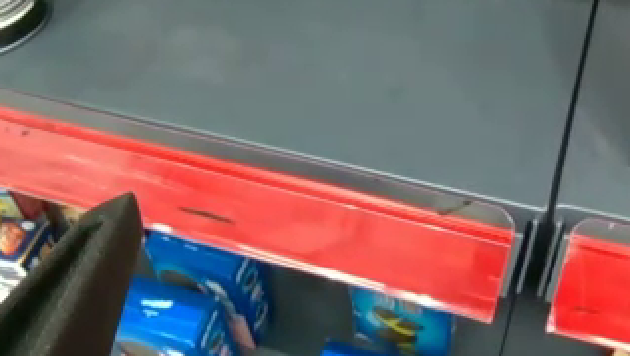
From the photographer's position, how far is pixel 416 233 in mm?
244

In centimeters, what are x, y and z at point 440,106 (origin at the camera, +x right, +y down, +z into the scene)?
(5.2, -2.9, 27.0)

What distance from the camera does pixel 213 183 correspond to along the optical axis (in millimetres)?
272

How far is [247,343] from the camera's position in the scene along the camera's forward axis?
1.899 ft

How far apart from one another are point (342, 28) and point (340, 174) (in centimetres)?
8.9

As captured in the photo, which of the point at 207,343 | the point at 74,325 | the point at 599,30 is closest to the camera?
the point at 74,325

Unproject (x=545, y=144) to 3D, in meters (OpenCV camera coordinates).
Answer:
(0.090, -0.013, 0.250)

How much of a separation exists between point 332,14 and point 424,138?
0.307ft

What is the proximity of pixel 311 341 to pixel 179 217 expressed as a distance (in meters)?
0.34

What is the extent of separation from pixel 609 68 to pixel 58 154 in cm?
24.4

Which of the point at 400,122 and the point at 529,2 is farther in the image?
the point at 529,2

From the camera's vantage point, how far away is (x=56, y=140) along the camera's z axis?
296 millimetres

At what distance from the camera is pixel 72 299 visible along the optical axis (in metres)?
0.09

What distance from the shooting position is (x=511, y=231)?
0.23 m

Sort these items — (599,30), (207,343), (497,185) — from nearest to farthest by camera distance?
(497,185)
(599,30)
(207,343)

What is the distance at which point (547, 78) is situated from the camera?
27.4 centimetres

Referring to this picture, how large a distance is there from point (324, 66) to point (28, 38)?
152 mm

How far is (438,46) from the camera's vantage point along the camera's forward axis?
0.30 m

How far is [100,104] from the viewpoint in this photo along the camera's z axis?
0.30 meters

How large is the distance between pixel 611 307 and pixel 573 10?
0.15 meters

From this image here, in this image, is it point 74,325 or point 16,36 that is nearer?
point 74,325

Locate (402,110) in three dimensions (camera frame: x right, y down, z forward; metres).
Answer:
(0.037, -0.028, 0.271)

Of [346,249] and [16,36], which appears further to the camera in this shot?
[16,36]
